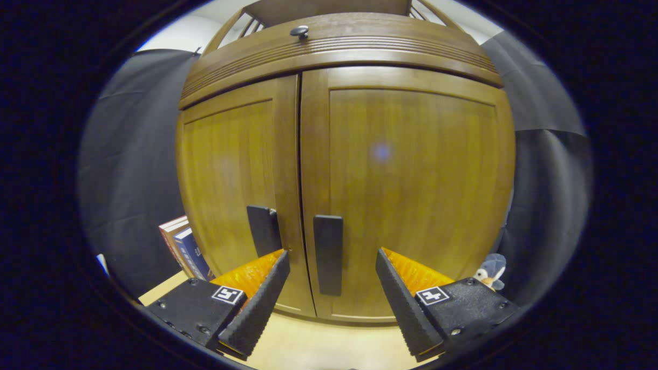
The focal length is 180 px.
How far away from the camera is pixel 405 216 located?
0.566 feet

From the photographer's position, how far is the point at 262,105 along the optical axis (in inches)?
7.08

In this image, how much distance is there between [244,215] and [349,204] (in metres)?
0.15

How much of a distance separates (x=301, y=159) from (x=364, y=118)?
8.2 cm

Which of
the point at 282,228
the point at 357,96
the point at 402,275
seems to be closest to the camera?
the point at 402,275

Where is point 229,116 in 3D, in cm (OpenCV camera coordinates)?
(-13.9, -10.8, 19.2)

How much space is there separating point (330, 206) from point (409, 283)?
0.13 meters

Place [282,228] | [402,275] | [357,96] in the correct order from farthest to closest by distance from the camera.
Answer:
1. [282,228]
2. [357,96]
3. [402,275]

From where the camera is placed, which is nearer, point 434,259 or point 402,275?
point 402,275

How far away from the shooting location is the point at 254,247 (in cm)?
23.7

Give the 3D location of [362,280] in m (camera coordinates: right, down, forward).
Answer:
(0.047, 0.157, 0.210)

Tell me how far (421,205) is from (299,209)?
0.14 meters

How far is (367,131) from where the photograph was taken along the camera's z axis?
160 millimetres

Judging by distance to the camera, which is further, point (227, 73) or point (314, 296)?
point (314, 296)

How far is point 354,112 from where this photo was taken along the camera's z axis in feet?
0.52

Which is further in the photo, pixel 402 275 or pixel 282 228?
pixel 282 228

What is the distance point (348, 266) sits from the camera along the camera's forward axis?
0.21m

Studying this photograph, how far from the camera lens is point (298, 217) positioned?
0.675ft

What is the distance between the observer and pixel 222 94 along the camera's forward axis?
18.9 centimetres

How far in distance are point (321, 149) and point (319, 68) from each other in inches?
4.36

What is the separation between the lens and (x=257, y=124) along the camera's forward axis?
188mm

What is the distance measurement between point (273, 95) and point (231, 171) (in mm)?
126

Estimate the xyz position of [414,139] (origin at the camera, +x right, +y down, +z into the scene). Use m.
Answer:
(0.084, -0.051, 0.151)
